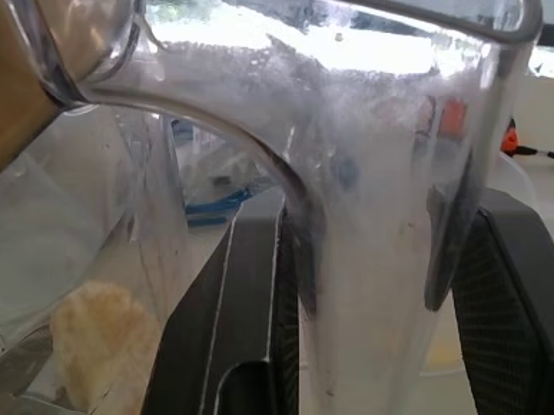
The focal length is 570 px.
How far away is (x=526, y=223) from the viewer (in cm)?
7.4

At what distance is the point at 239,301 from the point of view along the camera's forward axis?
0.066 meters

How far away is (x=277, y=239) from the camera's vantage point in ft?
0.243

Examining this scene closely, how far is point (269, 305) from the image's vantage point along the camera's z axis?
0.066 metres

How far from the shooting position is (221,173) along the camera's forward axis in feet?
1.417

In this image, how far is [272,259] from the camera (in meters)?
0.071

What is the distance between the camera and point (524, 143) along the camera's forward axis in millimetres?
459
